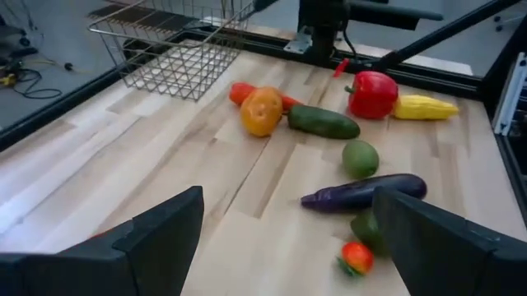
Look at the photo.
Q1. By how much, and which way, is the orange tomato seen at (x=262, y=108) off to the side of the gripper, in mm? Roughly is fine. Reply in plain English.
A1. Just about 17mm left.

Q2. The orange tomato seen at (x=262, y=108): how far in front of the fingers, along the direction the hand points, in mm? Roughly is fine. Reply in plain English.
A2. 324mm forward.

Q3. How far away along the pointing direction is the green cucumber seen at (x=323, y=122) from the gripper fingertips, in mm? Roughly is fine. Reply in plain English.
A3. Something like 334mm.

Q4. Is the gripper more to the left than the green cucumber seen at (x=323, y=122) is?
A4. Yes.

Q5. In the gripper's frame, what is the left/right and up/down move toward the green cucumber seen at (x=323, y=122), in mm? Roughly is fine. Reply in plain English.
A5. It's 83mm right and 53mm down.

